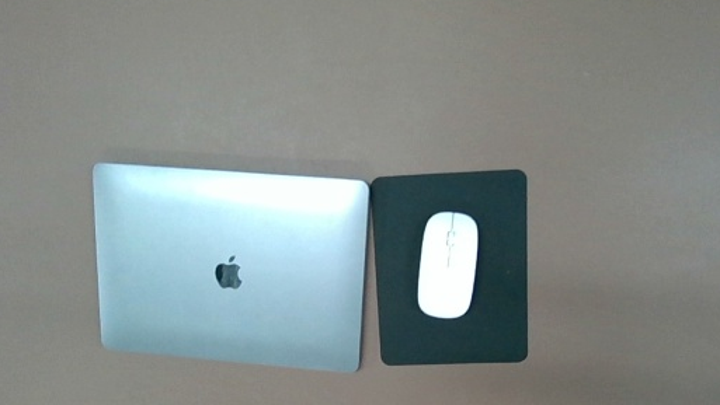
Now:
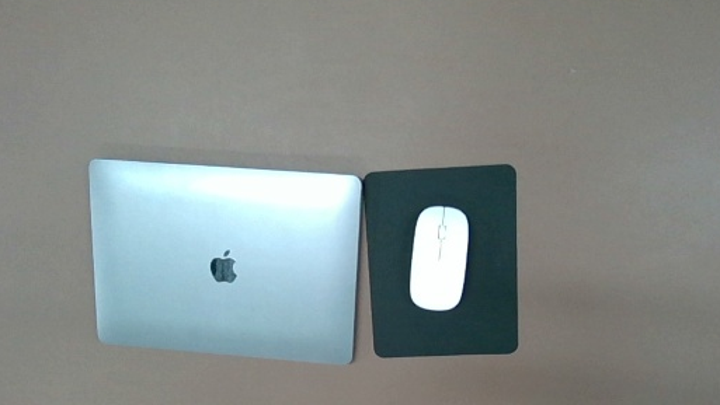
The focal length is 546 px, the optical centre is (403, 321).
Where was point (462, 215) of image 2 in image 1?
[471, 221]
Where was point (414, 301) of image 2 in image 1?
[422, 309]
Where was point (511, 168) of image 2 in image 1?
[522, 174]
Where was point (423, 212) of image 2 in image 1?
[431, 218]
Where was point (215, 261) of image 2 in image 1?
[220, 267]
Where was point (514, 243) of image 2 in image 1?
[524, 249]
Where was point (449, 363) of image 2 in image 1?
[457, 372]
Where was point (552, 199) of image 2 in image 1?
[563, 205]
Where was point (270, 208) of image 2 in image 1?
[275, 213]
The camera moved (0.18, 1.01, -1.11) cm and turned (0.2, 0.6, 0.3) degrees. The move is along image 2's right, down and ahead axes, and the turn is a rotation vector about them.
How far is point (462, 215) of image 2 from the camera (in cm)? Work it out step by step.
Same point in image 1: (471, 221)
Lens distortion: small
Corrected for the turn = (471, 221) rotated by (-0.2, -0.6, -0.3) degrees = (465, 223)
Parallax in y = 223 - 215 = 8 px, too small to triangulate
Depth by eye ≈ 57.9 cm
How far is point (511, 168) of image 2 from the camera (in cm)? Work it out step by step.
Same point in image 1: (522, 174)
Lens distortion: small
Corrected for the turn = (522, 174) rotated by (-0.2, -0.6, -0.3) degrees = (515, 176)
Parallax in y = 176 - 168 = 8 px, too small to triangulate
Depth by eye ≈ 58.1 cm
